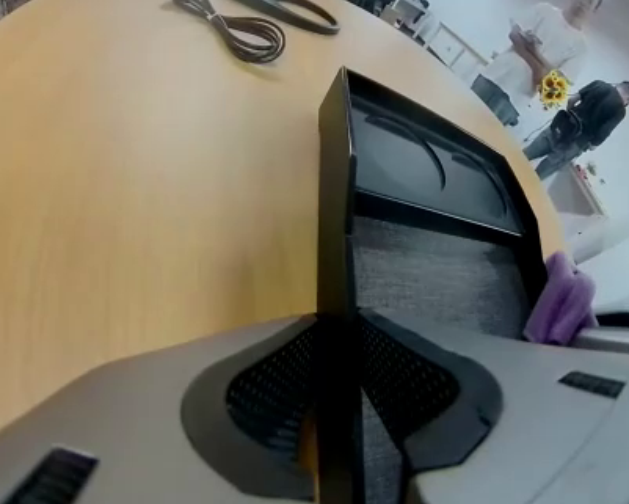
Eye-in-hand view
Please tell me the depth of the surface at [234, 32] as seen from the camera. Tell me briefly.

Roughly 16.9 cm from the viewpoint.

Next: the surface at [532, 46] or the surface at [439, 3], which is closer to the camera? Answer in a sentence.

Pretty sure it's the surface at [532, 46].

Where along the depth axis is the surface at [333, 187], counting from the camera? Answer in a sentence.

It's 12.9 cm away.

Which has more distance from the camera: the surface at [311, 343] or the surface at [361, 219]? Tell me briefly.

the surface at [361, 219]

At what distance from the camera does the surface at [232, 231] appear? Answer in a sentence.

The surface at [232, 231] sits about 11.9 cm away.

